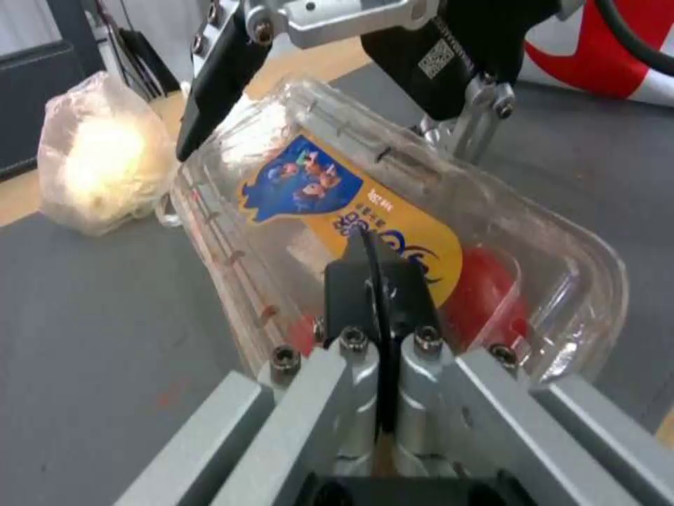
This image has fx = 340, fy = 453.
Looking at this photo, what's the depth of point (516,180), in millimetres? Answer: Roughly 207 millimetres.
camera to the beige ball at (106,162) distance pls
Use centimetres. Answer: Roughly 24.1 centimetres.
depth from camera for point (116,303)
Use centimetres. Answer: Roughly 19.6 centimetres.
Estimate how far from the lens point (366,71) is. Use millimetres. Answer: Roughly 441 millimetres.
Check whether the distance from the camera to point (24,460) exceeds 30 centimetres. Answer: No.
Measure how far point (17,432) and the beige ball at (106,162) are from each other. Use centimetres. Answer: Roughly 14.5 centimetres.
